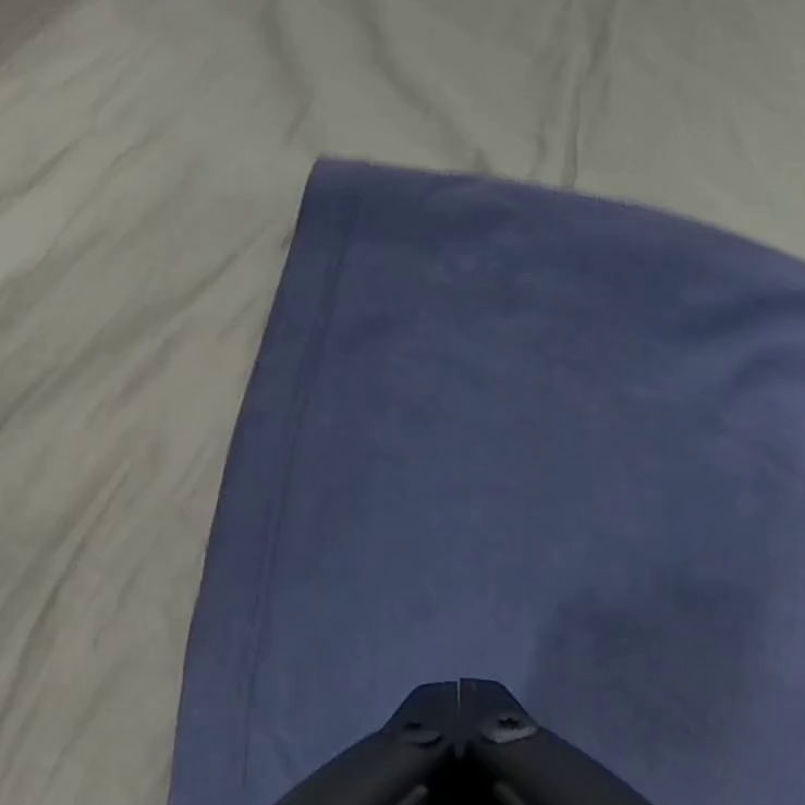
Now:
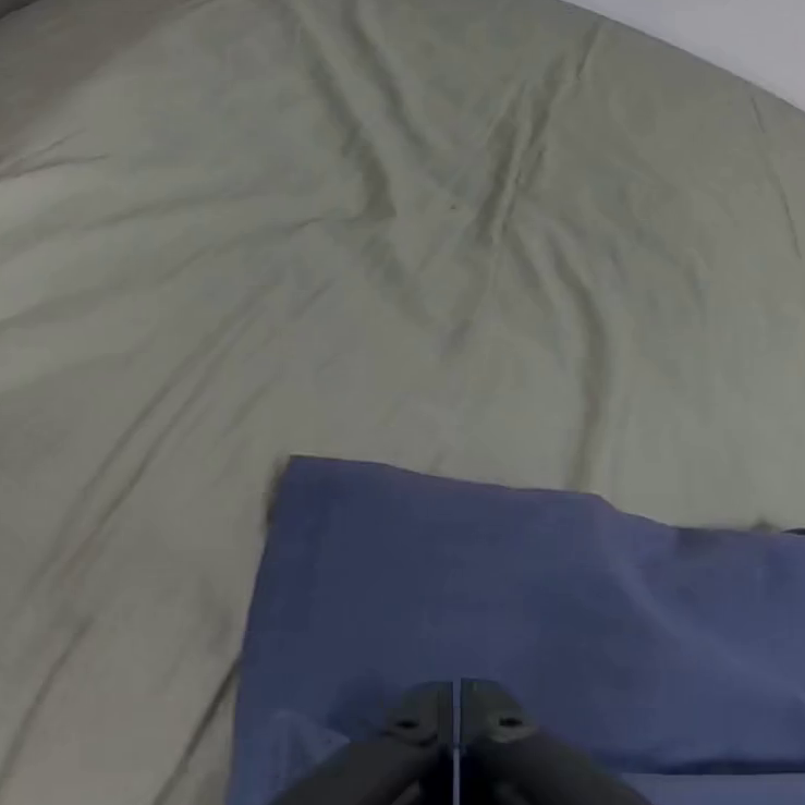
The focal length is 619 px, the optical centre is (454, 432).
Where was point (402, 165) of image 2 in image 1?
[383, 138]
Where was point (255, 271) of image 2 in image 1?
[120, 393]
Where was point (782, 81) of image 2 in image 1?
out of view
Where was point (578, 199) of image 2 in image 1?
[672, 157]
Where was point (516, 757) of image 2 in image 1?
on the gripper
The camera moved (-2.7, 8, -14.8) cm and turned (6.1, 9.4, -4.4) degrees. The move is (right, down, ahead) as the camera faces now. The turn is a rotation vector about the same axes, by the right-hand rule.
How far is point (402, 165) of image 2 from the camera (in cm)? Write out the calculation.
In image 1: (383, 138)
Lens distortion: too large to triangulate
Depth by eye ≈ 40.1 cm
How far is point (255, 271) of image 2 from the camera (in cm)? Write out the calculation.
In image 1: (120, 393)
Lens distortion: too large to triangulate
Depth by eye ≈ 30.5 cm
